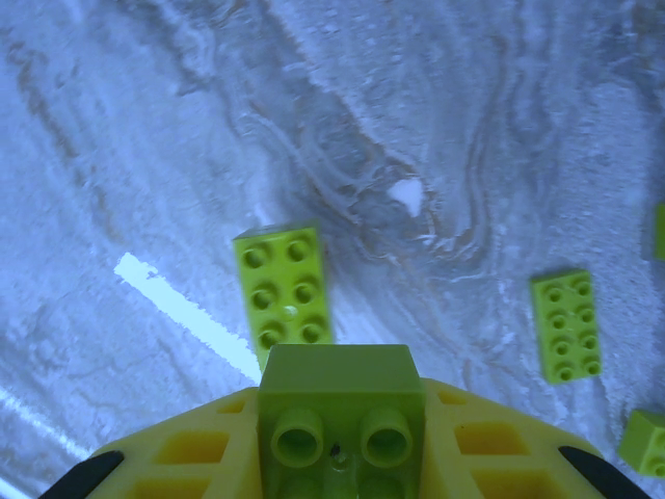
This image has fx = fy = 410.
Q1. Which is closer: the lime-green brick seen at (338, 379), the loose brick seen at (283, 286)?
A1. The lime-green brick

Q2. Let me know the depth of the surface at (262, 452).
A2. About 74 mm

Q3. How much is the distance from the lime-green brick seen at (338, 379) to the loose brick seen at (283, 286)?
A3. About 77 mm

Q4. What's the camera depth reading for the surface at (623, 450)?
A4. About 249 mm

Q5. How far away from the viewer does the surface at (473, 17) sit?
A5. About 210 mm

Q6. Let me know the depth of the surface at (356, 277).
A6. About 233 mm

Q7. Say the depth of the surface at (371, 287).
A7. About 234 mm

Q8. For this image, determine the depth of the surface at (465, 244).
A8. About 230 mm

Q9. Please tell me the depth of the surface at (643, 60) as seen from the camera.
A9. About 214 mm

